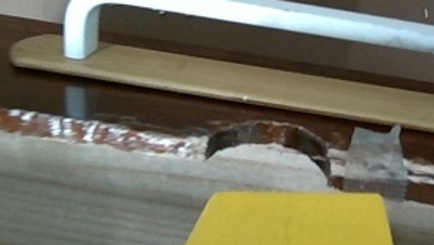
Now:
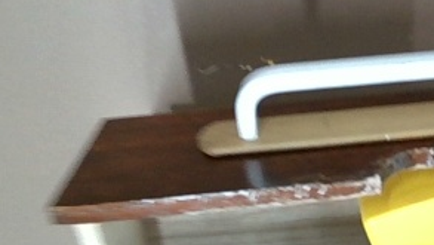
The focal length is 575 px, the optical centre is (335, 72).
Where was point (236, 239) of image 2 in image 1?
[63, 194]
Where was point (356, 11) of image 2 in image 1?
out of view
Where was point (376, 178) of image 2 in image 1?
[203, 140]
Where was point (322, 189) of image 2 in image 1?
[125, 135]
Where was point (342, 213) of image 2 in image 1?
[198, 193]
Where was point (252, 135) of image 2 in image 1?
[77, 54]
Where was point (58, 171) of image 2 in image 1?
out of view
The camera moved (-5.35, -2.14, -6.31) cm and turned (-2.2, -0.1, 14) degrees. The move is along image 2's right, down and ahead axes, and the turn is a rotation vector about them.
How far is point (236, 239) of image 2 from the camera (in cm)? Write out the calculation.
Match in image 1: (63, 194)
Lens distortion: small
Without the rotation = (63, 194) rotated by (2.2, 0.1, -14) degrees = (101, 232)
Parallax in x = 101 - 236 = -135 px
Pixels from centre = 101 - 335 = -234 px
Depth = (focal length × move right - pixels from centre × move ahead) / parallax = (575 × (-5.35) - (-234) × (-6.31)) / (-135) = (-3076.25 - 1476.54) / (-135) = -4552.79 / (-135) = 33.7 cm
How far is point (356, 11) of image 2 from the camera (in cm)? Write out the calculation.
Match in image 1: out of view, so can't triangulate
Depth by eye ≈ 41.0 cm
